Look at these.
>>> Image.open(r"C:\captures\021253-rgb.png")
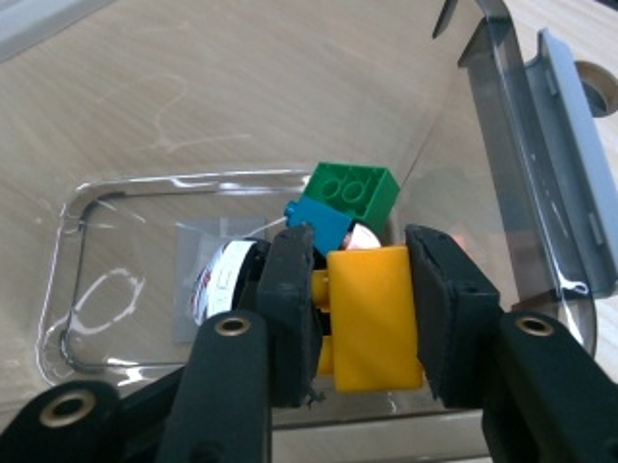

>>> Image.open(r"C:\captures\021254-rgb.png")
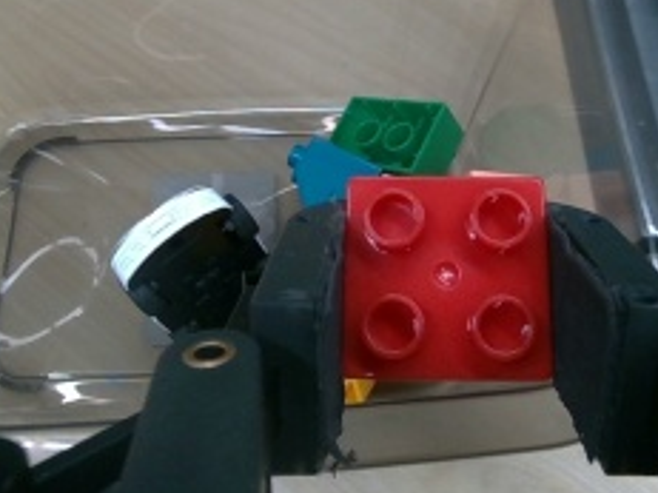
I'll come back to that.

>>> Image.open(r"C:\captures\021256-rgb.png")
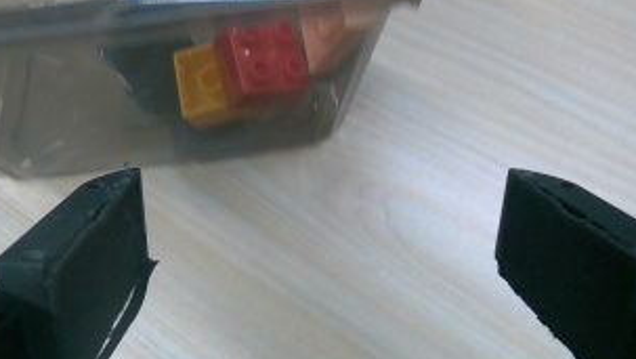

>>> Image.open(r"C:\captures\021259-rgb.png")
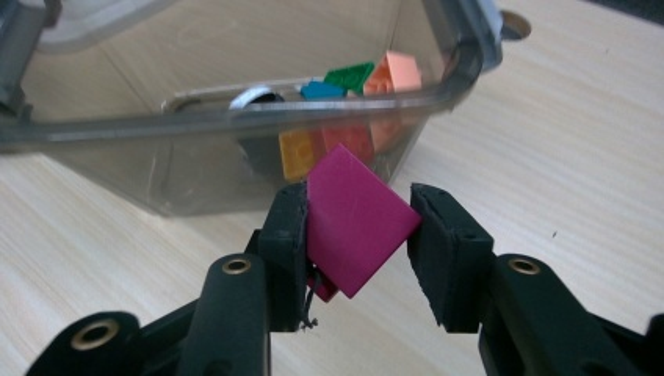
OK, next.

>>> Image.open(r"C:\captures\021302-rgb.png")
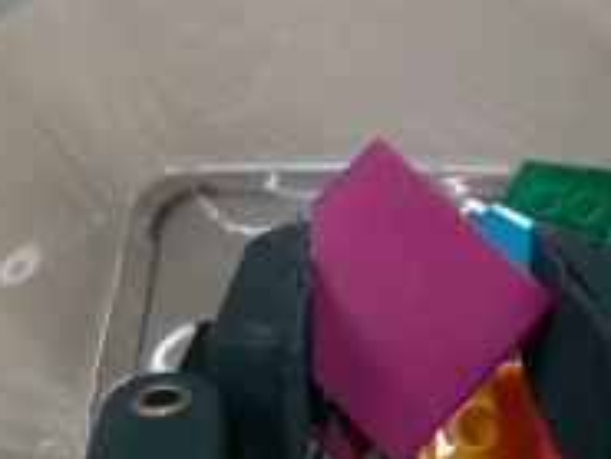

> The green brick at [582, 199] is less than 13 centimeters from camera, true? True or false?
false
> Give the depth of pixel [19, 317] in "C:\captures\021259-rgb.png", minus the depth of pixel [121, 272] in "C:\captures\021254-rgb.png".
4.0 centimeters
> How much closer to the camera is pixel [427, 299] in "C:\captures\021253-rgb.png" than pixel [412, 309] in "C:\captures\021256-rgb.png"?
13.5 centimeters
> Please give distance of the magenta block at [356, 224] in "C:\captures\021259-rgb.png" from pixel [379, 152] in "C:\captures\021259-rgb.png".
approx. 12.0 centimeters
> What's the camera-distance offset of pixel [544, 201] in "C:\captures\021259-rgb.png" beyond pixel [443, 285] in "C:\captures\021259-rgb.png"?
approx. 18.3 centimeters
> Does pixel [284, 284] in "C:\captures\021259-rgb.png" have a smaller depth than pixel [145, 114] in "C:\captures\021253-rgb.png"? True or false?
true
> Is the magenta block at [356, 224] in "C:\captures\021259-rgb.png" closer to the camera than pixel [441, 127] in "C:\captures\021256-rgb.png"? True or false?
true
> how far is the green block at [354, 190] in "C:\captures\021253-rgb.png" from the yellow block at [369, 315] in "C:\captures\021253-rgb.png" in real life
approx. 14.3 centimeters
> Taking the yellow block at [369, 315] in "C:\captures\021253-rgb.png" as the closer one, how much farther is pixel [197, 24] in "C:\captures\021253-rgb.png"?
approx. 21.7 centimeters
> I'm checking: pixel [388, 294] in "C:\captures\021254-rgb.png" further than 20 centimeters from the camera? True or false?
false
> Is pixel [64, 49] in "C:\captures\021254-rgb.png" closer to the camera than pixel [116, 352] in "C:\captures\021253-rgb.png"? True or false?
false
